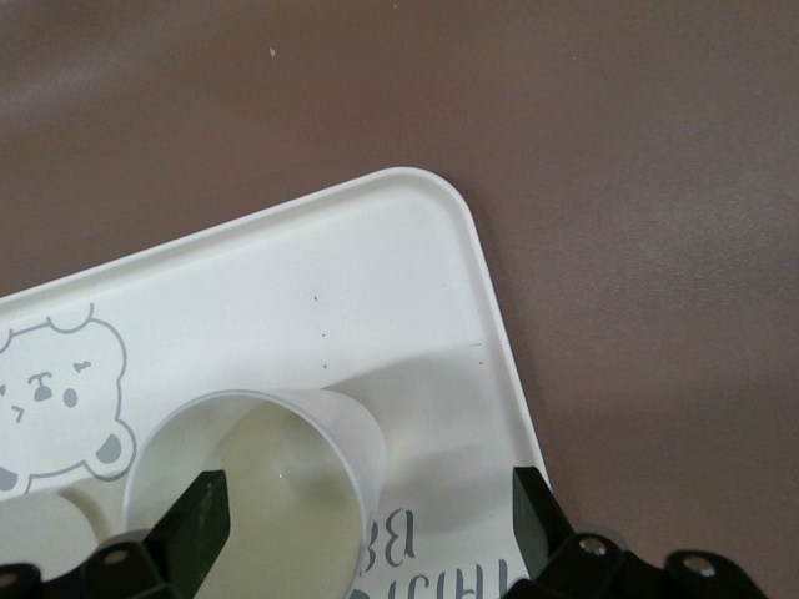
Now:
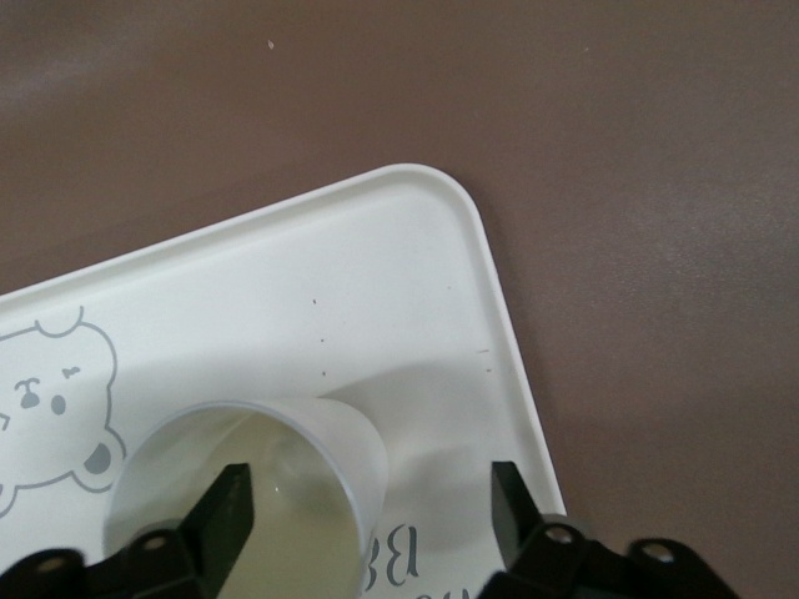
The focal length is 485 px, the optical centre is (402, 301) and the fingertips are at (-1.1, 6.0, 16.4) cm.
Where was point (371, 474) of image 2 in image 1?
[371, 461]
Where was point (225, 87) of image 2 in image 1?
[228, 93]
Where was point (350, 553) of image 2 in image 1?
[350, 535]
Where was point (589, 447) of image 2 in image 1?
[576, 435]
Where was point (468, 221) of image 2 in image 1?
[462, 222]
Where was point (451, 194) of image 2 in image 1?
[445, 196]
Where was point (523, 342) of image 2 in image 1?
[514, 337]
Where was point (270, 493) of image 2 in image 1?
[273, 480]
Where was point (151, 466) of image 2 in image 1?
[162, 453]
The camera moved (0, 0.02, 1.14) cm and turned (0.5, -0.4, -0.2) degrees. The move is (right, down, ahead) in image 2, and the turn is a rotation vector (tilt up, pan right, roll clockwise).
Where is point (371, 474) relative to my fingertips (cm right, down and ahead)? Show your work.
In image 1: (371, 461)
Lens distortion: small
With the camera's turn undone = (371, 461) rotated by (-0.5, 0.4, 0.2) degrees = (374, 466)
Shift in y = 466 - 474 = -8 px, too small to triangulate
Estimated depth: about 16.9 cm
Right of the camera = (x - centre x) * depth / focal length = (371 - 402) * 16.9 / 485 = -1.1 cm
Down from the camera = (y - centre y) * depth / focal length = (474 - 301) * 16.9 / 485 = 6.0 cm
From the fingertips = (right, down, depth) - fingertips = (-1.1, 6.0, 16.9) - (-1.1, 6.0, 16.4) = (0.0, 0.0, 0.5) cm
Is that point where the fingertips would close? maybe
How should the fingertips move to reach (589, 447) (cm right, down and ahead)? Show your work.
In image 1: (576, 435)
Lens distortion: small
With the camera's turn undone = (576, 435) rotated by (-0.5, 0.4, 0.2) degrees = (580, 441)
Shift in x = 580 - 589 = -9 px, too small to triangulate
Estimated depth: about 19.5 cm
Right of the camera = (x - centre x) * depth / focal length = (589 - 402) * 19.5 / 485 = 7.5 cm
Down from the camera = (y - centre y) * depth / focal length = (447 - 301) * 19.5 / 485 = 5.9 cm
From the fingertips = (right, down, depth) - fingertips = (7.5, 5.9, 19.5) - (-1.1, 6.0, 16.4) = (8.6, -0.1, 3.1) cm
Is that point where the fingertips would close? no
